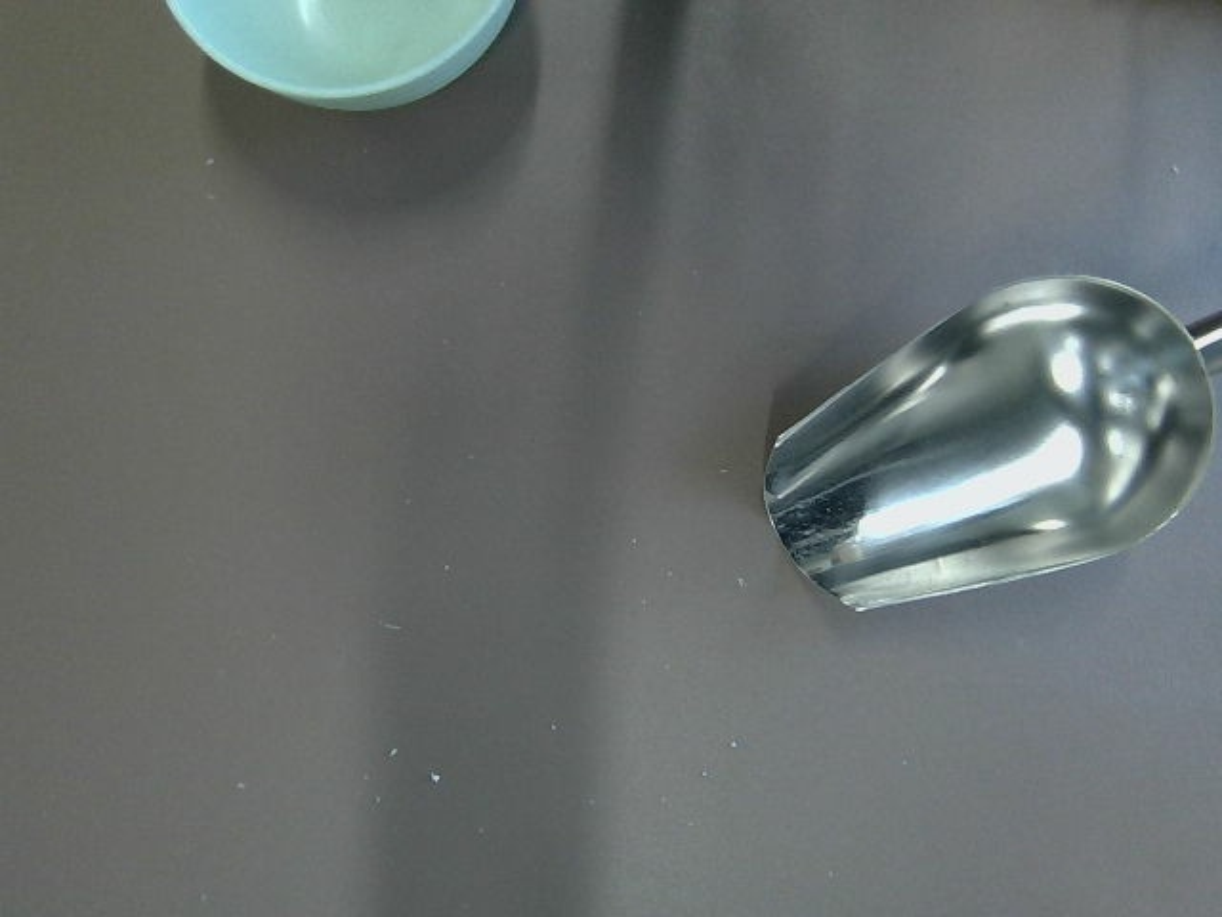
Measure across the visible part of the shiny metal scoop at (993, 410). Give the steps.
Actual span ≈ 9.7 cm
Edges: (970, 306), (1031, 574)
Span in the image = √((1031 − 970)² + (574 − 306)²) = 275 px
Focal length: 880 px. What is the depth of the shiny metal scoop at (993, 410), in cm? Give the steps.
Depth = focal length × actual span / span in the image = 880 × 9.7 / 275 = 31.0 cm
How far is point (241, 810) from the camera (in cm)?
35.9
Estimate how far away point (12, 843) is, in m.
0.366
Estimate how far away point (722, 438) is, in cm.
34.6
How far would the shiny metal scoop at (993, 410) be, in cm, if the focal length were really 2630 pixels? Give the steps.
Depth = focal length × actual span / span in the image = 2630 × 9.7 / 275 = 92.8 cm
